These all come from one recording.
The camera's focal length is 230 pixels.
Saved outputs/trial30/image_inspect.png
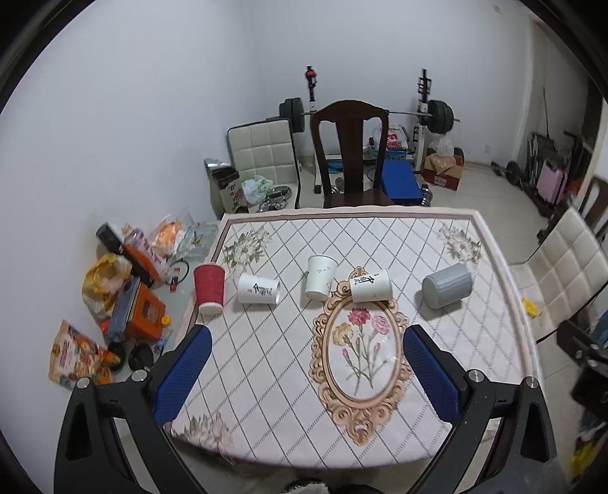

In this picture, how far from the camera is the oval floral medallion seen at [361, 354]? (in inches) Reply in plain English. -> It's about 17.0 inches away.
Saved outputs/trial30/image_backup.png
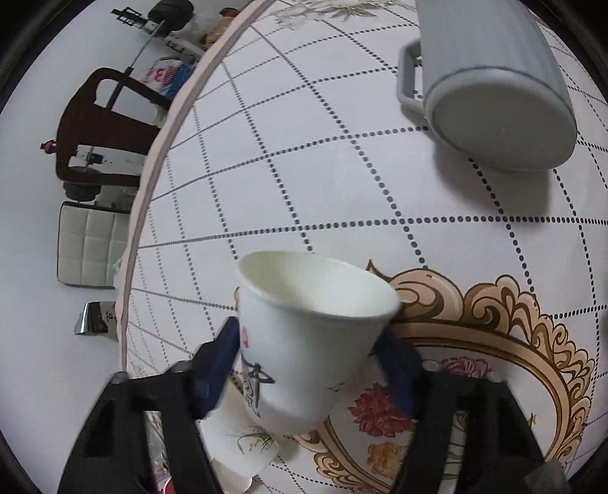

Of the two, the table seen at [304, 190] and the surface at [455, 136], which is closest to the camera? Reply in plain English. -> The surface at [455, 136] is the nearer one.
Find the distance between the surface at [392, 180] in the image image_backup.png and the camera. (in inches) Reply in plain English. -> About 5.0 inches from the camera.
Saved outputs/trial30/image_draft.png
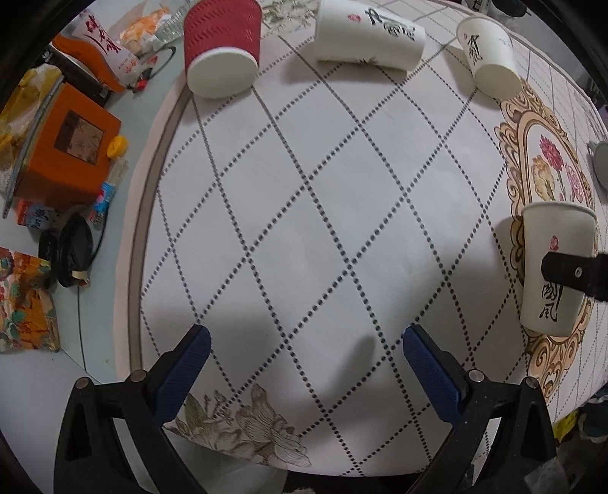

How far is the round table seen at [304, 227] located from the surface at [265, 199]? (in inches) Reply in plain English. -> Straight line: 1.3 inches.
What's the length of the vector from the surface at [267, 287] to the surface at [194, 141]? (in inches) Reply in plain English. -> The distance is about 5.4 inches.
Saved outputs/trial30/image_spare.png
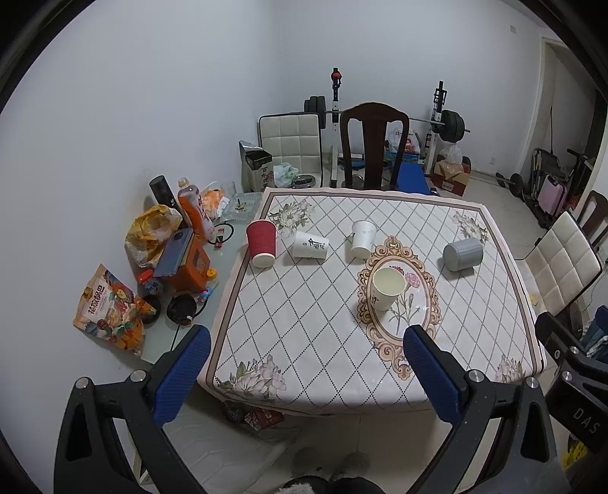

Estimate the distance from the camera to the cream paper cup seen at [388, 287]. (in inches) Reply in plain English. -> It's 17.8 inches away.
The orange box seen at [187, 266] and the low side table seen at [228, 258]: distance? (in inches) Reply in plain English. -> roughly 6.5 inches
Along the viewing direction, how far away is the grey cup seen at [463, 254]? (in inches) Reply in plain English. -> 20.0 inches, roughly.
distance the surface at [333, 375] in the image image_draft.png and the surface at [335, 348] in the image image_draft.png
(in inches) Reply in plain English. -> It comes to 0.7 inches.
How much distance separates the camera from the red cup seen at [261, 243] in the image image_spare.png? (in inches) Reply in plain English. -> Around 23.2 inches.
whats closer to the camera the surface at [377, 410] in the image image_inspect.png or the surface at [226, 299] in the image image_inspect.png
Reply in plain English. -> Going with the surface at [377, 410] in the image image_inspect.png.
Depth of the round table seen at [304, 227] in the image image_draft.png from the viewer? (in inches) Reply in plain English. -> Depth: 5.8 inches.
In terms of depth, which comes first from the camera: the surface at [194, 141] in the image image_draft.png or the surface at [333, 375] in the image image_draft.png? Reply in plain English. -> Going with the surface at [333, 375] in the image image_draft.png.
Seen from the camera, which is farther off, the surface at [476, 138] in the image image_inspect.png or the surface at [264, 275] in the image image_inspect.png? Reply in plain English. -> That would be the surface at [476, 138] in the image image_inspect.png.
